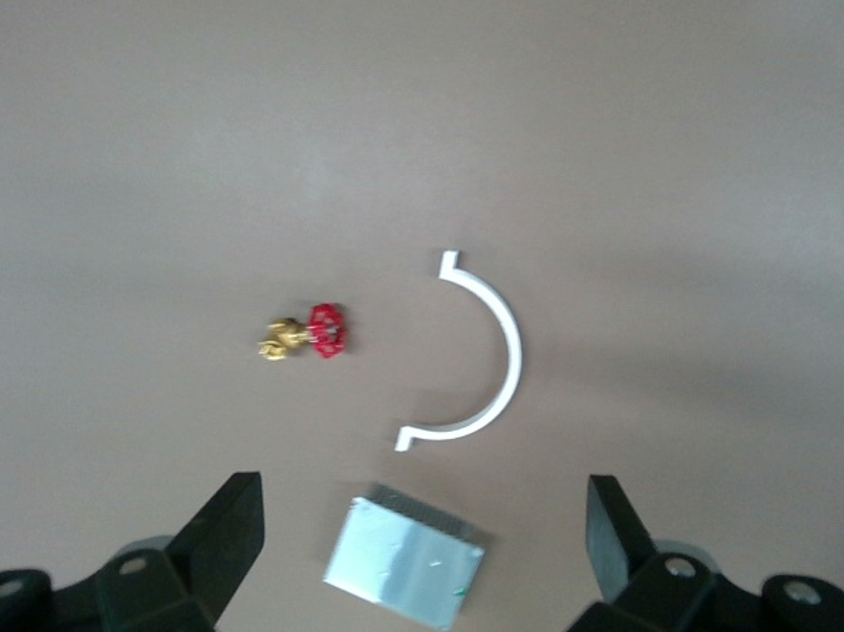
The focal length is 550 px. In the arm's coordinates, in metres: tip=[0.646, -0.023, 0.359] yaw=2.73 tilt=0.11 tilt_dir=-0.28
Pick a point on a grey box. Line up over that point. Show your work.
Grey box: pixel (405, 554)
Going straight down, the gripper lands at: (489, 323)
Gap right in the picture ≈ -0.082 m
Gap up in the picture ≈ -0.219 m
Picture right, in the arm's axes = (cos(yaw), sin(yaw)) = (cos(2.73), sin(2.73)) = (-0.916, 0.400)
Picture up, in the arm's axes = (-sin(yaw), cos(yaw)) = (-0.400, -0.916)
Move = gap right × picture right + gap up × picture up = -0.082 × (-0.916, 0.400) + (-0.219) × (-0.400, -0.916) = (0.163, 0.168) m
Target = tip + move = (0.646, -0.023) + (0.163, 0.168) = (0.809, 0.145) m
Distance to move = √(0.163² + 0.168²) = 0.234 m
Already lined up (within 0.02 m)? 0.234 ≥ 0.02, so no
